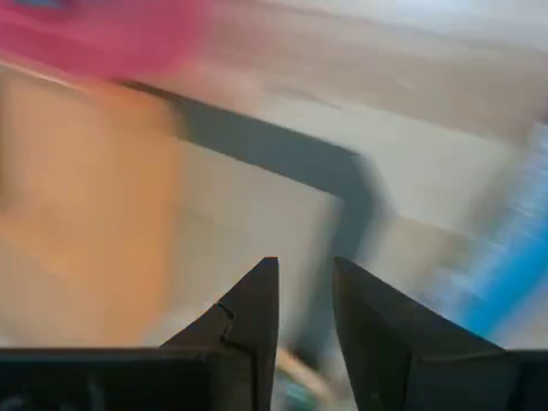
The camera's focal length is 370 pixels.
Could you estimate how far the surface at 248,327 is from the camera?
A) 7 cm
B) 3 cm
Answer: A
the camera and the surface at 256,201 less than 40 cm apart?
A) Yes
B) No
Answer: A
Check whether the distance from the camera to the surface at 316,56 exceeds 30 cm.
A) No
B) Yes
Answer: A
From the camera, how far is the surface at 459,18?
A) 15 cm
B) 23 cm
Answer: A
